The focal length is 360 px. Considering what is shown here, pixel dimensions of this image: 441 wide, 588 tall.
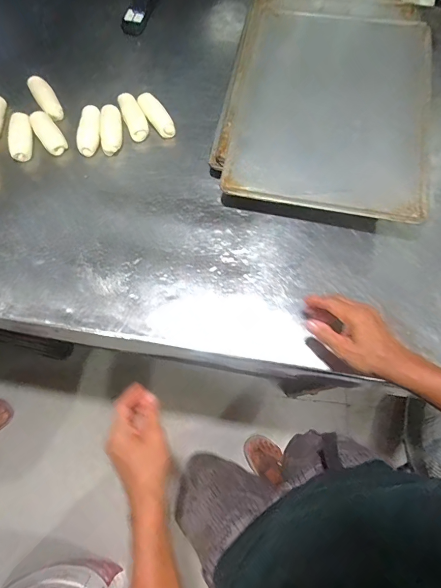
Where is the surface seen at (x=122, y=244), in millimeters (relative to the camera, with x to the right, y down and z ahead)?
(-168, -85, 607)

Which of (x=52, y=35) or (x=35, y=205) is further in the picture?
(x=52, y=35)

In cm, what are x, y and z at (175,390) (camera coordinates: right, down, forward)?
(-15.4, 32.8, 123.1)

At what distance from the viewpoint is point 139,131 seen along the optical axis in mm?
651

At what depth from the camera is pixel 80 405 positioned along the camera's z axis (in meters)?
1.254

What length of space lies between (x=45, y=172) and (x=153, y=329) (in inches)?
14.06

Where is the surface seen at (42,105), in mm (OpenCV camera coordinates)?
(-330, -352, 650)

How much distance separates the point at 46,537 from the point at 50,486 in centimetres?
14.7

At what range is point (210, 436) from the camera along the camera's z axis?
4.010 feet

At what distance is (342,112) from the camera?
638mm

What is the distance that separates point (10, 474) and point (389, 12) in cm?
160.2

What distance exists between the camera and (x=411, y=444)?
3.621ft

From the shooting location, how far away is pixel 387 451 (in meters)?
1.135

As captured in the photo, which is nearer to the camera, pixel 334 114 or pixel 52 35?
pixel 334 114

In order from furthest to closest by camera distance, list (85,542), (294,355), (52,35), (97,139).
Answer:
(85,542) > (52,35) > (97,139) > (294,355)

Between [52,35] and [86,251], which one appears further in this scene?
[52,35]

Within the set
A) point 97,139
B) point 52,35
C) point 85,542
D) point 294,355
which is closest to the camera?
point 294,355

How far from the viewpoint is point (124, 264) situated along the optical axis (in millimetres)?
595

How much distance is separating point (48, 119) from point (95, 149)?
0.106m

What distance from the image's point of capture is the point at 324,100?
0.642 m

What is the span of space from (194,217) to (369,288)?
31.6 cm

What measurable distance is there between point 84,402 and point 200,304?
0.877m

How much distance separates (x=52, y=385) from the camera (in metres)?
1.249
